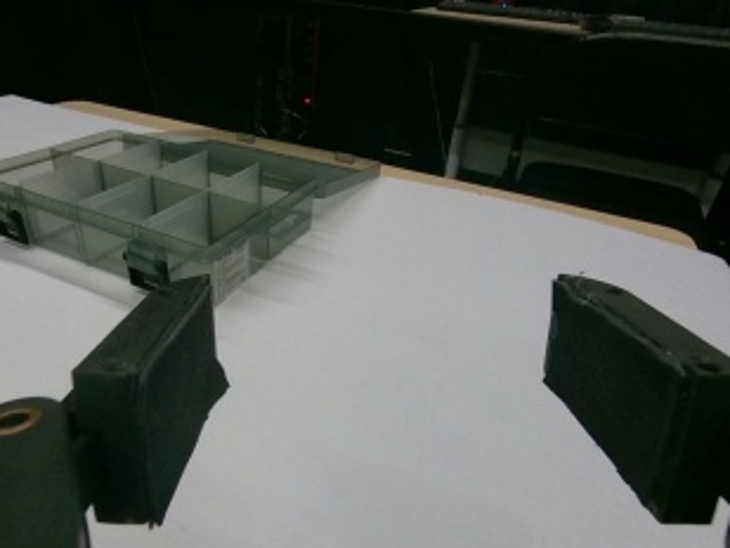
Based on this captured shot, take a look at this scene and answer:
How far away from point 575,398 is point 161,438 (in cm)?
7.2

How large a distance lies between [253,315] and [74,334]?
9.3 cm

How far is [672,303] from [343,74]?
175.8 centimetres

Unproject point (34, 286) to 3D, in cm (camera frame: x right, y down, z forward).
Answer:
(-19.2, 0.8, 28.8)

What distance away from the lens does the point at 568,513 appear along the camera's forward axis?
0.201 meters

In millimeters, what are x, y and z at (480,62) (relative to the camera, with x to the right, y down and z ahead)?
(360, -662, 1624)

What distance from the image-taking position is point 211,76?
1.924 meters

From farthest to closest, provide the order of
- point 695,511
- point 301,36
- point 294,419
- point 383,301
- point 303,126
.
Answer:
point 303,126, point 301,36, point 383,301, point 294,419, point 695,511

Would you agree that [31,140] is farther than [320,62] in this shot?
No

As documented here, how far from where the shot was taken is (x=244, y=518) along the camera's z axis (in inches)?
7.23

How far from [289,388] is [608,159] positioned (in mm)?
1624

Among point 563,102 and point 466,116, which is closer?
point 563,102

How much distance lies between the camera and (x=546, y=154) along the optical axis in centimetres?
165.8

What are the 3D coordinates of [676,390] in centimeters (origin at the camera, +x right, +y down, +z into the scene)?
(4.1, 1.6, 7.0)

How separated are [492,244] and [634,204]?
893 mm

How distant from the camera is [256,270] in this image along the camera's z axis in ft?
1.061

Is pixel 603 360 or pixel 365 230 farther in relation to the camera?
pixel 365 230

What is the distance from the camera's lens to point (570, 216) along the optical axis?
460 mm

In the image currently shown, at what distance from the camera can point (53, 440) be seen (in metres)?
0.058

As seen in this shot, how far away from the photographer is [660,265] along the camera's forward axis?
396mm

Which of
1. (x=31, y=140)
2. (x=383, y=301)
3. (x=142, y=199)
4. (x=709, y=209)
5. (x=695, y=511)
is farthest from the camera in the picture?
(x=709, y=209)

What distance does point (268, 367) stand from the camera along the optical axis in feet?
0.828

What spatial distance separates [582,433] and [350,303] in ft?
0.459
